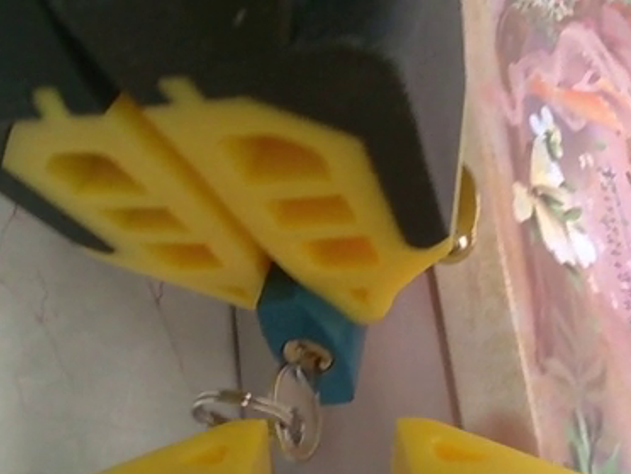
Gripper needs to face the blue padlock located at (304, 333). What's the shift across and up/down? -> left: 4 mm / up: 10 mm
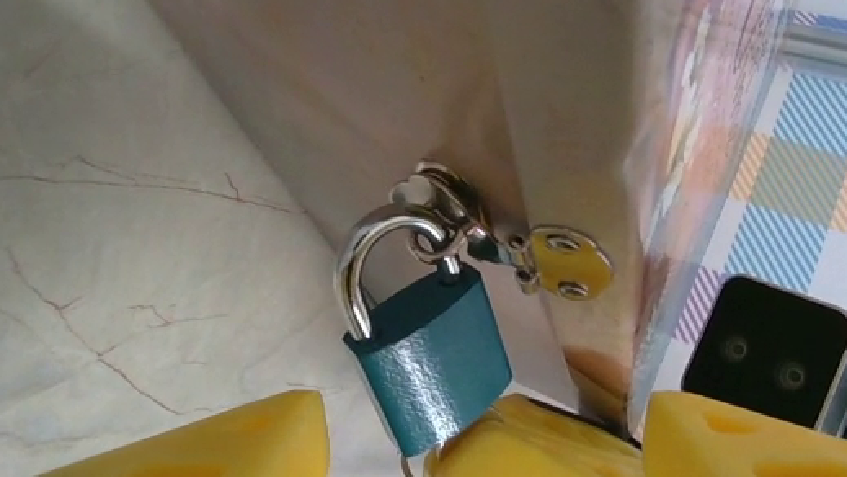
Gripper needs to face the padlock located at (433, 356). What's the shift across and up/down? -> left: 8 mm / up: 2 mm
